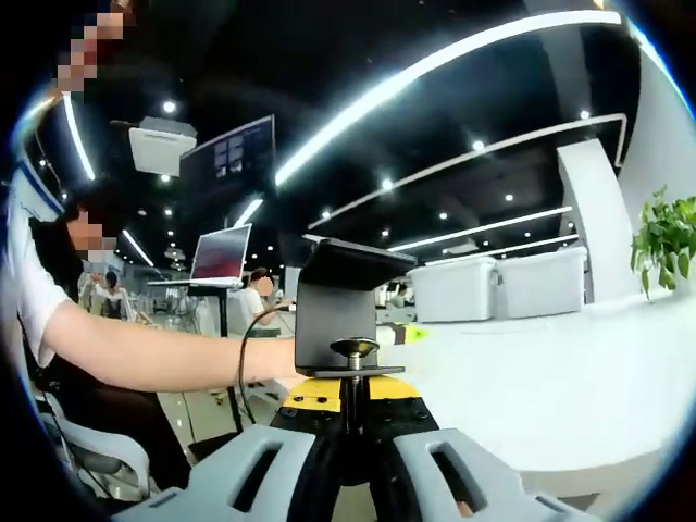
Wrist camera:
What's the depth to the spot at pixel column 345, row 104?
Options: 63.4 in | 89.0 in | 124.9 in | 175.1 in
89.0 in
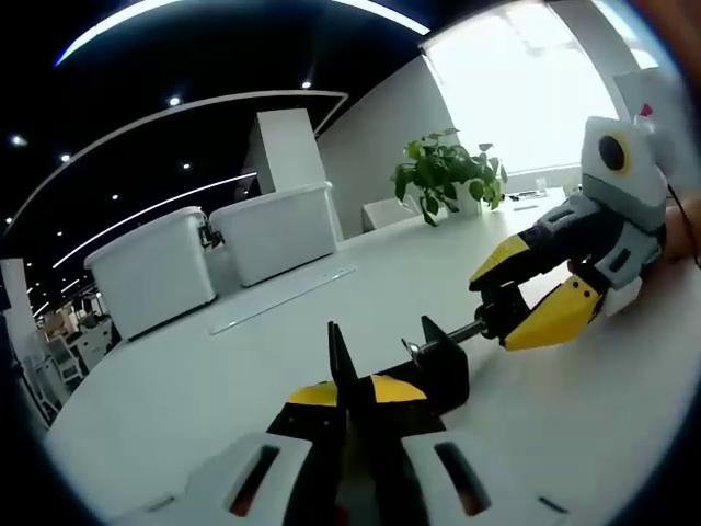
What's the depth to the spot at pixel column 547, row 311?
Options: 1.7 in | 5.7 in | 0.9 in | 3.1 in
3.1 in
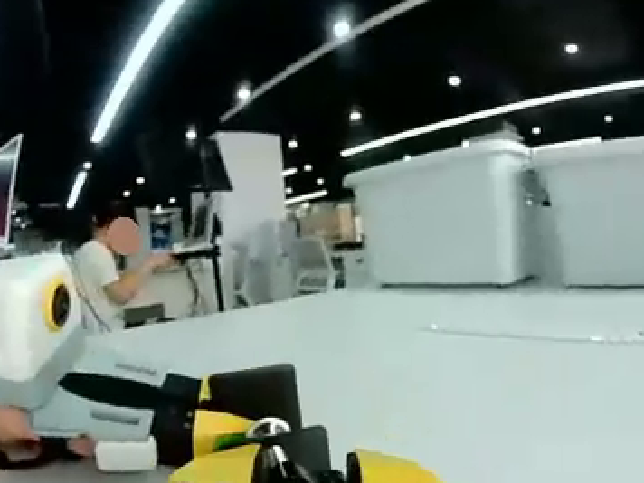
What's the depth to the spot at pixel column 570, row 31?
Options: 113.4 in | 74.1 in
113.4 in
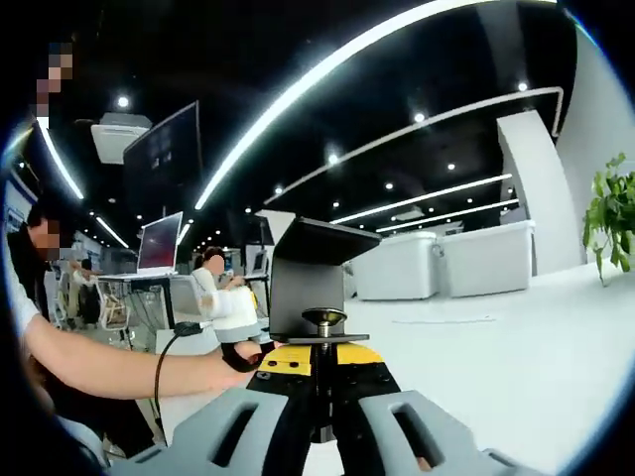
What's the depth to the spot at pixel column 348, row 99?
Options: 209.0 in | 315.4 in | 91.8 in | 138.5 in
91.8 in
